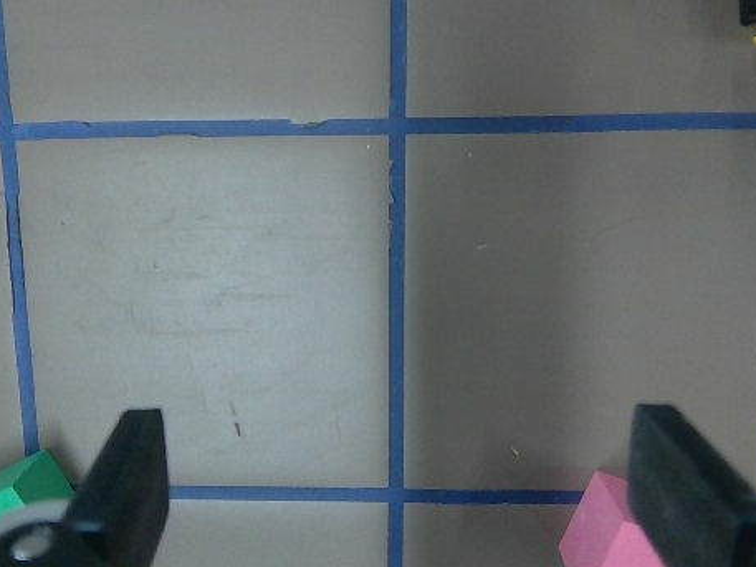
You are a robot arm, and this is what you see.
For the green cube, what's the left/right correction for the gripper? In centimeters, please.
It's 21.3 cm to the left.
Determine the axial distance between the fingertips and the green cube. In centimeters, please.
29.2 cm.
